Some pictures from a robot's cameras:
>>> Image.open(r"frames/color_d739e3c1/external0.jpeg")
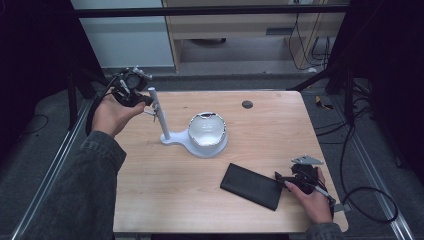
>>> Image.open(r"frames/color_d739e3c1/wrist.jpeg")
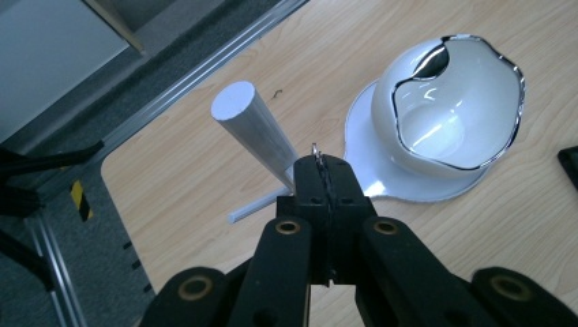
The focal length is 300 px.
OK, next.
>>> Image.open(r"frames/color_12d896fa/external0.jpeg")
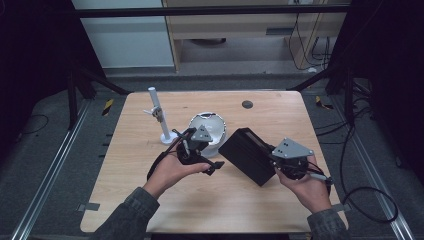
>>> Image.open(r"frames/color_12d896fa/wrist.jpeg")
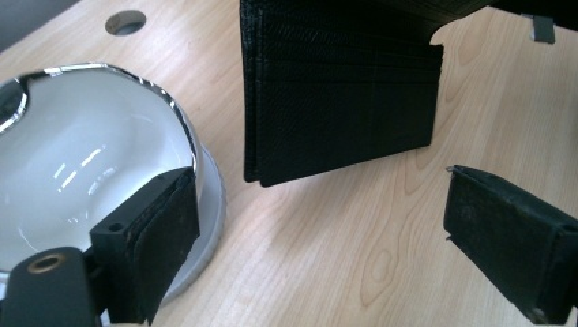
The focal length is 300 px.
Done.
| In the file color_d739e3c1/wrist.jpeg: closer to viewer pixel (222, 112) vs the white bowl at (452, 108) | pixel (222, 112) |
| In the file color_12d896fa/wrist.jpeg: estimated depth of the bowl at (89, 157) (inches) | 8.7 |
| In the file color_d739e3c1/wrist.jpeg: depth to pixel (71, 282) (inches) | 41.9 |
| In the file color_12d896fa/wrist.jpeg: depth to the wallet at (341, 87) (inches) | 6.9 |
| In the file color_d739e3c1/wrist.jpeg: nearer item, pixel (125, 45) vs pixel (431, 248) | pixel (431, 248) |
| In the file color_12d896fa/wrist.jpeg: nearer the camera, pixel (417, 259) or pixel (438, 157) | pixel (417, 259) |
